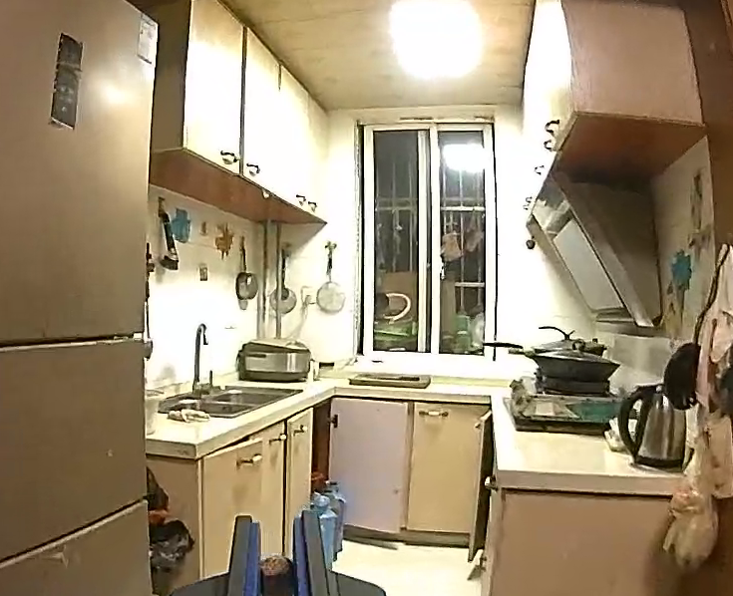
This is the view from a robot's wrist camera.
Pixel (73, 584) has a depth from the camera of 93 centimetres.
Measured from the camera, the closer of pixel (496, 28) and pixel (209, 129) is pixel (209, 129).
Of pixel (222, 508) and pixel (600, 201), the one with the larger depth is pixel (600, 201).
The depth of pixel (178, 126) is 182 centimetres.
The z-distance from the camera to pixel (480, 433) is 281 centimetres.
